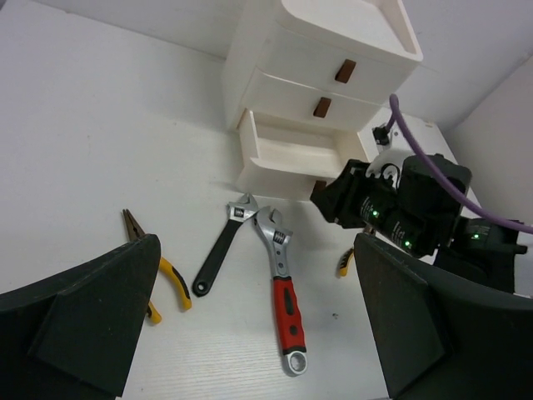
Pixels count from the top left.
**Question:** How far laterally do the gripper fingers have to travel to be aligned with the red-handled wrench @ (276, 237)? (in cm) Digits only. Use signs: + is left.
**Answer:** -1.9

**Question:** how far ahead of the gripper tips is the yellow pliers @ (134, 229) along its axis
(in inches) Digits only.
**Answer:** 6.5

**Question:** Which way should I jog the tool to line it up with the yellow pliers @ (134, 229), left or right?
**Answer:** left

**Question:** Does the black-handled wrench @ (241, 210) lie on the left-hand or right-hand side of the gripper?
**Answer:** left

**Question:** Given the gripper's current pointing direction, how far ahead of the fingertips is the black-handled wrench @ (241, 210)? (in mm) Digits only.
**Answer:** 236

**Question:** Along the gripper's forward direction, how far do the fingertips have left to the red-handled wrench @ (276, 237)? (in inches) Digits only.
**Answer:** 7.9

